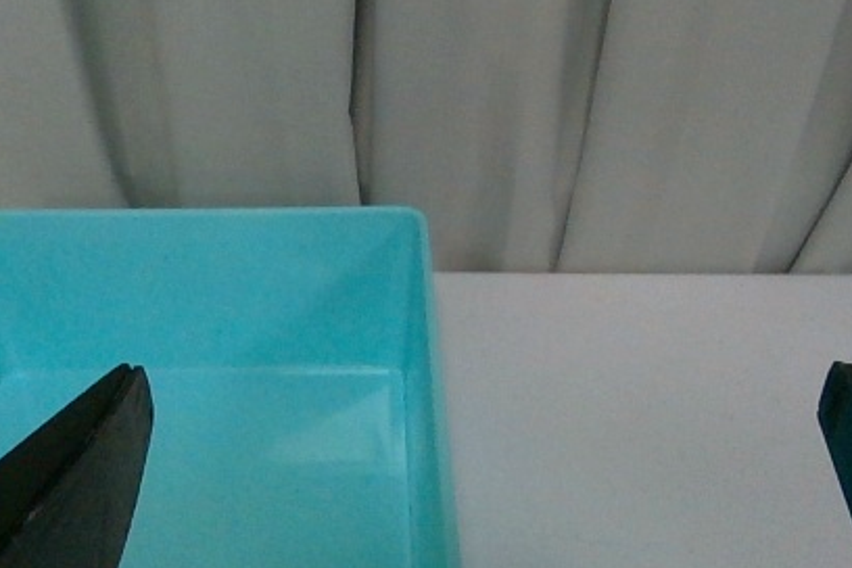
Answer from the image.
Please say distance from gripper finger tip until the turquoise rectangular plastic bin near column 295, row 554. 0.297 metres
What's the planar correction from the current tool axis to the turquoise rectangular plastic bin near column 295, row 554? left by 0.053 metres and down by 0.246 metres
